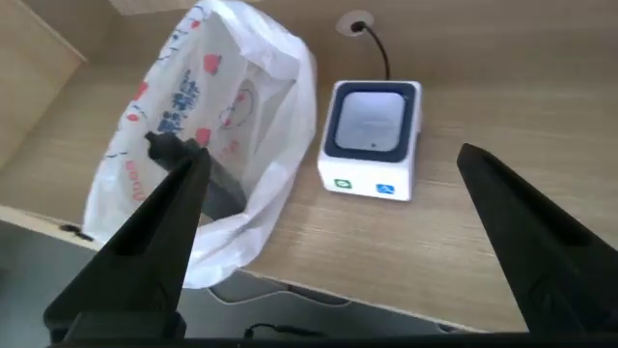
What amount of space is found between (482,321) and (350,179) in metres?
0.17

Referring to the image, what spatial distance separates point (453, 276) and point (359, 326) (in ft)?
2.32

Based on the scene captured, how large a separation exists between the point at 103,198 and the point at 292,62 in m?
0.28

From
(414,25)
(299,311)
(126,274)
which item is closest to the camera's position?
(126,274)

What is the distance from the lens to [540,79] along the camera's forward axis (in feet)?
1.23

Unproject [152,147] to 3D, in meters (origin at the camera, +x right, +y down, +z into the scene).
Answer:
(-0.147, -0.024, 0.296)

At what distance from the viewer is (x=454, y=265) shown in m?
0.30

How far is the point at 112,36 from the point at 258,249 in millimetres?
649

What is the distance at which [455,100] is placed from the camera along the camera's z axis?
390 millimetres

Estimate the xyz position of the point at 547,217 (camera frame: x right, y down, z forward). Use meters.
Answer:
(0.063, 0.012, 0.082)

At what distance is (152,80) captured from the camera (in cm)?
36.8

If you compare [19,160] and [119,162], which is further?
[19,160]

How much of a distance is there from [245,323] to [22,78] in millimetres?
860

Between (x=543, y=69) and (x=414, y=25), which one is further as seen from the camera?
(x=414, y=25)

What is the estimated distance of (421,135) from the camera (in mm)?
377

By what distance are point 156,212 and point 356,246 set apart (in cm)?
27.1

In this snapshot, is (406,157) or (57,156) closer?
(406,157)

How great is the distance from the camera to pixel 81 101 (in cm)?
63.1

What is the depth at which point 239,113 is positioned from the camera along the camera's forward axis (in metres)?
0.46

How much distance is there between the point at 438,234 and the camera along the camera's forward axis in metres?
0.32

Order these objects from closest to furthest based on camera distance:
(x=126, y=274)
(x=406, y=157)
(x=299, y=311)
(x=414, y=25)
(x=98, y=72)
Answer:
1. (x=126, y=274)
2. (x=406, y=157)
3. (x=414, y=25)
4. (x=98, y=72)
5. (x=299, y=311)

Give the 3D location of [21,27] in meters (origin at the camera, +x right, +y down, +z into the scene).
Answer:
(-0.518, -0.263, 0.566)

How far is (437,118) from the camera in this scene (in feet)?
1.26
